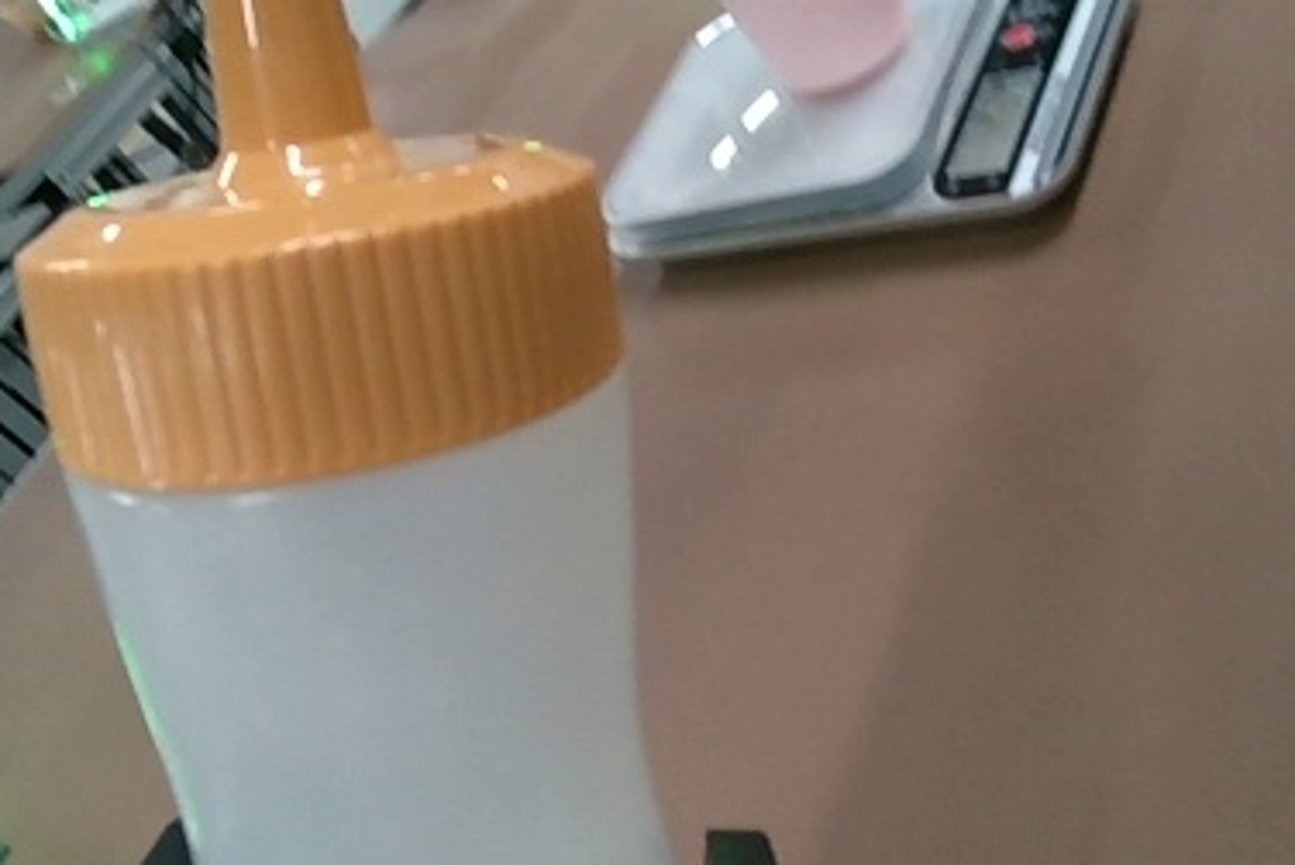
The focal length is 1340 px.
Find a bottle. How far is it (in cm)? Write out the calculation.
Pixel: (387, 677)
Endpoints: (83, 524), (627, 434)
Size in the image = sqrt((627 - 83)**2 + (524 - 434)**2) = 551 px
True size ~ 4.6 cm
Distance from the camera = focal length * true size / size in the image = 1340 * 4.6 / 551 = 11.2 cm
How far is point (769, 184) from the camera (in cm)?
50.5
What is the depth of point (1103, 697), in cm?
33.2
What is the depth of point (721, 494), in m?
0.461
